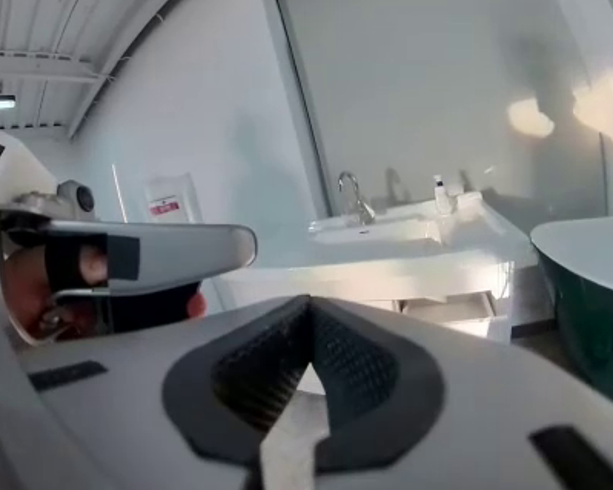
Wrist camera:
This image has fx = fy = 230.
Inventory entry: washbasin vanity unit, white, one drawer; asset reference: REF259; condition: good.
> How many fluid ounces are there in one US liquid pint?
There are 16 US fluid ounces in one US liquid pint.
> The point at (377, 246) vs the point at (361, 185): is the first one nearer the camera? Answer yes or no.
Yes
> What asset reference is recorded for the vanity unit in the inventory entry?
REF259
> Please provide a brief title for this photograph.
Gripper Facing a White Washbasin
> whats closer to the camera the open drawer at (449, 307) or the point at (228, 214)
Answer in a sentence.
It looks like the open drawer at (449, 307) is nearer.
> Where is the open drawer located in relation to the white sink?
The open drawer is beneath the white sink.
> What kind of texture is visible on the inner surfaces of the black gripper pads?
A fine, grid-like texture
